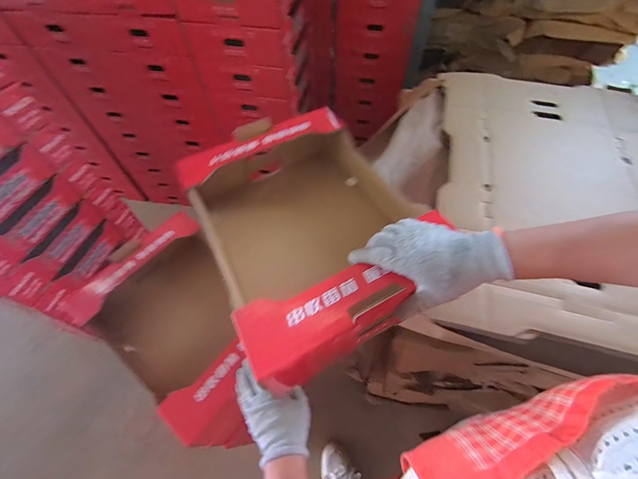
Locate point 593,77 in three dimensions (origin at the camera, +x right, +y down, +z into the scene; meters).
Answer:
(1.752, -1.033, 1.879)

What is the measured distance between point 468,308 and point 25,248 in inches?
40.56

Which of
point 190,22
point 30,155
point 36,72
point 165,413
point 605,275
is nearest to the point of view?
point 605,275

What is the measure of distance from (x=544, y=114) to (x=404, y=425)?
3.471 feet

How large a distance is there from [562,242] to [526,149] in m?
0.511

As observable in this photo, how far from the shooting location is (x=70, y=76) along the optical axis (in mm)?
1034

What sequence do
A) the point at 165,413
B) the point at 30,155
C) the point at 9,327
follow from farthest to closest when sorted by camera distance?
the point at 9,327 → the point at 30,155 → the point at 165,413

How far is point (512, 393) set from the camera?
0.901 metres

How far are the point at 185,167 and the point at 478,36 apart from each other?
1636 mm

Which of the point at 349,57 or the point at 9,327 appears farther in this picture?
the point at 9,327

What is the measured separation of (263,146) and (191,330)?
0.547 meters

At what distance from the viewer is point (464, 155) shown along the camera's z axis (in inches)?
26.48

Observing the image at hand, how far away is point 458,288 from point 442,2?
164.4 cm

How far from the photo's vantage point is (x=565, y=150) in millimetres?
684

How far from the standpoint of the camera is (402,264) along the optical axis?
0.318 meters

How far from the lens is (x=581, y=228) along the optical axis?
28.8 centimetres

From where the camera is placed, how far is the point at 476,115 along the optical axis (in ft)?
2.447

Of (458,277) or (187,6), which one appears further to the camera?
(187,6)

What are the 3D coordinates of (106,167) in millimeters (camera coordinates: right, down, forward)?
(-1025, -347, 1423)

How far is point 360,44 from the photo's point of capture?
1154 mm

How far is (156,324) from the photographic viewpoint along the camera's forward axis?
0.734 metres

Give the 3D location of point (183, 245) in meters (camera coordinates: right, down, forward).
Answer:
(-0.361, 0.015, 0.784)

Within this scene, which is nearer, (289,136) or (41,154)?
(289,136)
